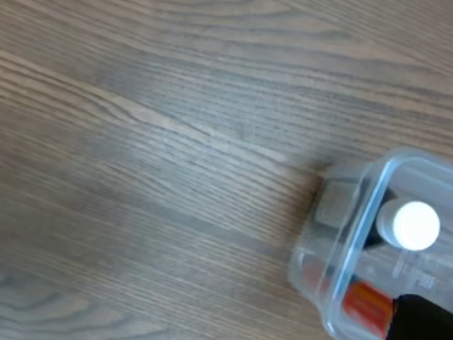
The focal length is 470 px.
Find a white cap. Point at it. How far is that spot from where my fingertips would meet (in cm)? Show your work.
Where the fingertips would meet: pixel (160, 311), depth ≈ 9.5 cm
White cap: pixel (407, 217), depth ≈ 27.7 cm
Forward = object depth - fingertip depth = 27.7 - 9.5 = 18.2 cm
Right of the fingertips ≈ 14.6 cm
Down from the fingertips ≈ 0.9 cm
Total distance = √(forward² + right² + down²) = √(18.2² + 14.6² + 0.9²) = 23.3 cm
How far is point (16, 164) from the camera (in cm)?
36.0
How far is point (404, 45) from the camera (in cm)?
40.2
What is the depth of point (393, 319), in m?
0.095
